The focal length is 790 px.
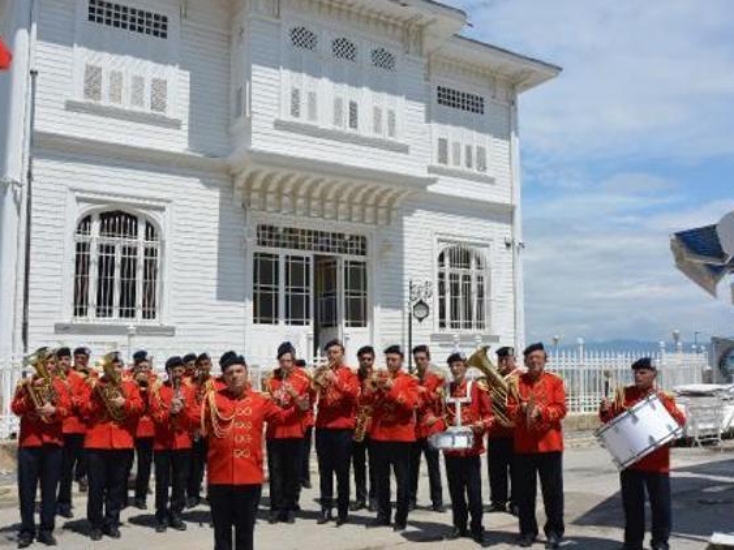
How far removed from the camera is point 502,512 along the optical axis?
9.85 metres

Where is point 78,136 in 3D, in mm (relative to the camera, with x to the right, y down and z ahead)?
(-5715, -2756, 15442)

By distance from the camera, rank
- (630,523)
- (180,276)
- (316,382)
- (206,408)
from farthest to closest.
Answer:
1. (180,276)
2. (316,382)
3. (630,523)
4. (206,408)

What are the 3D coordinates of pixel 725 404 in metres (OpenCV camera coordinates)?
(7.77, 2.82, 17.66)

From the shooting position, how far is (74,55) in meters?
15.7

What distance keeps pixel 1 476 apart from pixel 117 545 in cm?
455

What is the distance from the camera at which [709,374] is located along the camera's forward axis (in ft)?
76.1

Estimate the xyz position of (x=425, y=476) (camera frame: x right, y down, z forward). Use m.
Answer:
(0.95, 3.30, 13.04)

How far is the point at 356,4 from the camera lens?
1847cm

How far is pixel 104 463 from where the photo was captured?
8.37 meters

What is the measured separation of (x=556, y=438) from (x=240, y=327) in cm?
1035

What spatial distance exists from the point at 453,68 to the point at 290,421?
49.0ft

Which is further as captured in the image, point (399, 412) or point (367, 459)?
point (367, 459)

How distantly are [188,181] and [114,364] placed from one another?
9.05m

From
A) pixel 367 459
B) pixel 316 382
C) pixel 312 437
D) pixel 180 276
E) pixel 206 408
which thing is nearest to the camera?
pixel 206 408

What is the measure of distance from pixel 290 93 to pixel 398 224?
14.8ft

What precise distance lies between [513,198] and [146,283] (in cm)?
1097

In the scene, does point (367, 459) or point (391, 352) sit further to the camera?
point (367, 459)

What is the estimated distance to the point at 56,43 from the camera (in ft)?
50.9

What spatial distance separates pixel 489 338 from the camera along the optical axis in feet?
70.2

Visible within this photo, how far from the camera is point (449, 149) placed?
21.4 metres

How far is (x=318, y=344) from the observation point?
763 inches

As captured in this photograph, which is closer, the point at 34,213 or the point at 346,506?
the point at 346,506
